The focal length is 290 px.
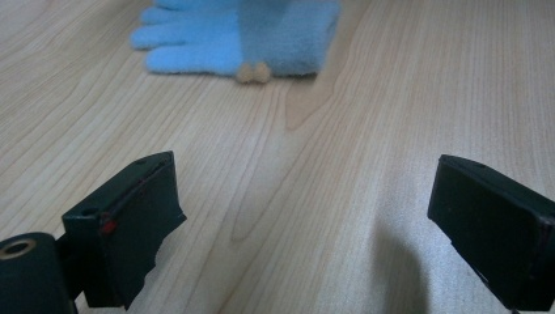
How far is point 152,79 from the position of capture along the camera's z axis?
0.540ft

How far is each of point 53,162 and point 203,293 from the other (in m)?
0.100

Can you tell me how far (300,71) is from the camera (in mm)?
151

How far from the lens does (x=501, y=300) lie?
68 mm

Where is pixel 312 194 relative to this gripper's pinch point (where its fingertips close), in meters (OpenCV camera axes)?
(0.005, 0.008, 0.006)

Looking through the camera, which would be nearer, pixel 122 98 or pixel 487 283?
pixel 487 283

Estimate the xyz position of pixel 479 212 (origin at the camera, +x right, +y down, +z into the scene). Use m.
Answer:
(0.053, 0.014, 0.073)

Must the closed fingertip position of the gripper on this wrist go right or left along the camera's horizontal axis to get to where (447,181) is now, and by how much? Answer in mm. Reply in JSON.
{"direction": "right", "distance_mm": 41}

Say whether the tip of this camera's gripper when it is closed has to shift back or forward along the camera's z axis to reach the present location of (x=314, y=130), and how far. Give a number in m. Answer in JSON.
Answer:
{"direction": "forward", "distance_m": 0.025}

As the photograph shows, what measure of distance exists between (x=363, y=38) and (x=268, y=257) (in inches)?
5.58

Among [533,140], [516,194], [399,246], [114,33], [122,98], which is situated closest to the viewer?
[516,194]

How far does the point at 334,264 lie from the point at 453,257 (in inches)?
1.72

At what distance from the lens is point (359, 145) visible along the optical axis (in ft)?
0.432

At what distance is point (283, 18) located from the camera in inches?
6.29

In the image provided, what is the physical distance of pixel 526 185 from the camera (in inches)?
4.60

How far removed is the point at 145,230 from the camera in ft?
0.237

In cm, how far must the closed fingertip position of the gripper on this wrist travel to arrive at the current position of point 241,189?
2.7

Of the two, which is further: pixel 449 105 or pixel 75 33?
pixel 75 33

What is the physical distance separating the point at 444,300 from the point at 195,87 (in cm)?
14.9

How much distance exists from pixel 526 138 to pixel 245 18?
0.157 meters

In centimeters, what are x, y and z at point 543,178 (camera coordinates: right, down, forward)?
(11.1, 0.9, 11.8)

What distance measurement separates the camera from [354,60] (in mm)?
164

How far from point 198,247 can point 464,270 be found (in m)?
0.098

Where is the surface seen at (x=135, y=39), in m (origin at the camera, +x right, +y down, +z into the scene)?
(-0.090, -0.074, 0.178)

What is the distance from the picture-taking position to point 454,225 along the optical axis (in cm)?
8.3

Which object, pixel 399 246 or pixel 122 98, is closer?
pixel 399 246

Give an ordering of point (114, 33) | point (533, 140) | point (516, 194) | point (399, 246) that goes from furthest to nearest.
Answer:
point (114, 33) > point (533, 140) > point (399, 246) > point (516, 194)
